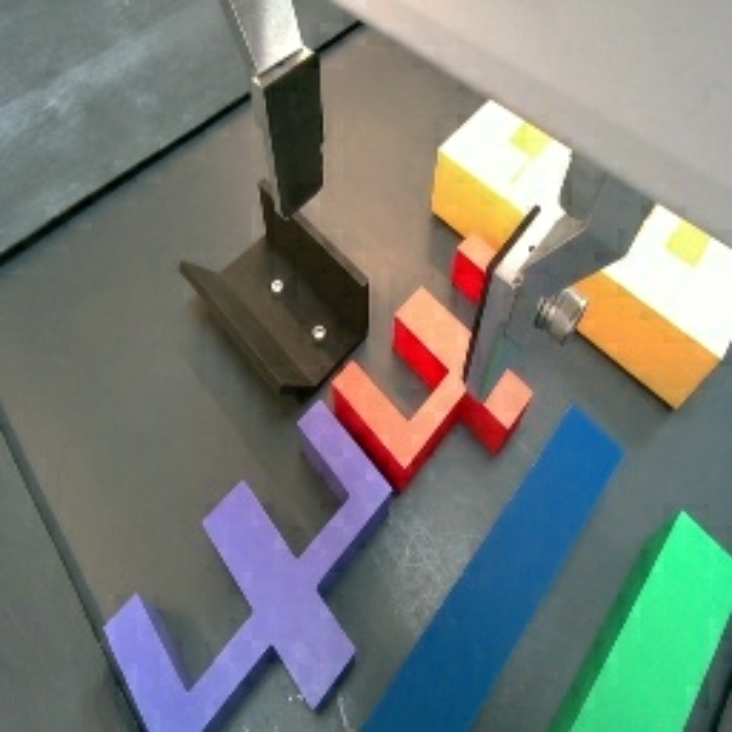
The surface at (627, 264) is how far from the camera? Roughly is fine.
Roughly 314 mm from the viewpoint.
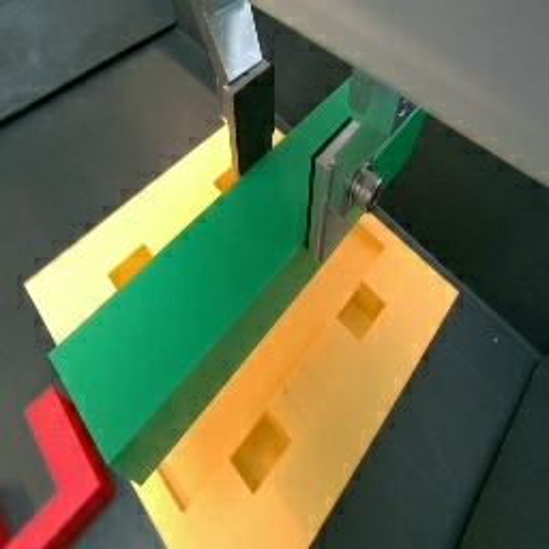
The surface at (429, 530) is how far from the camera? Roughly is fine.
Roughly 234 mm from the viewpoint.
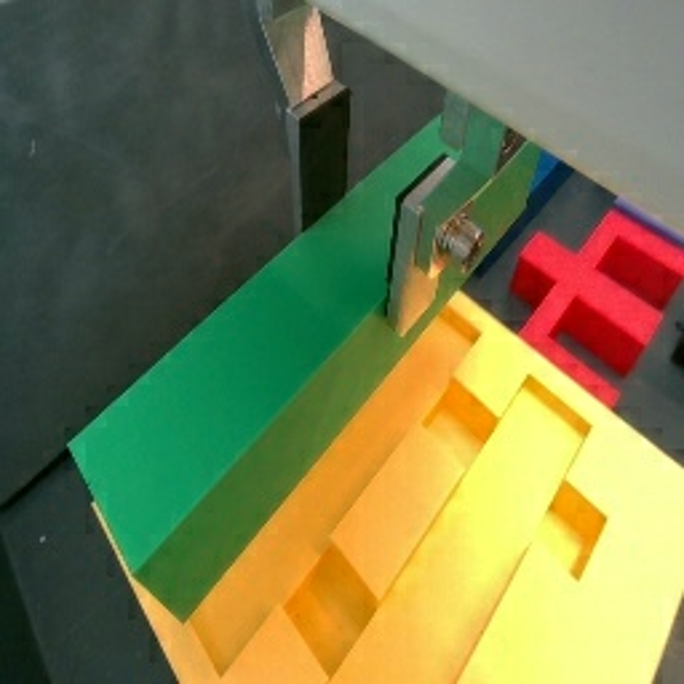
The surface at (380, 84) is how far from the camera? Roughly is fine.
Roughly 422 mm from the viewpoint.
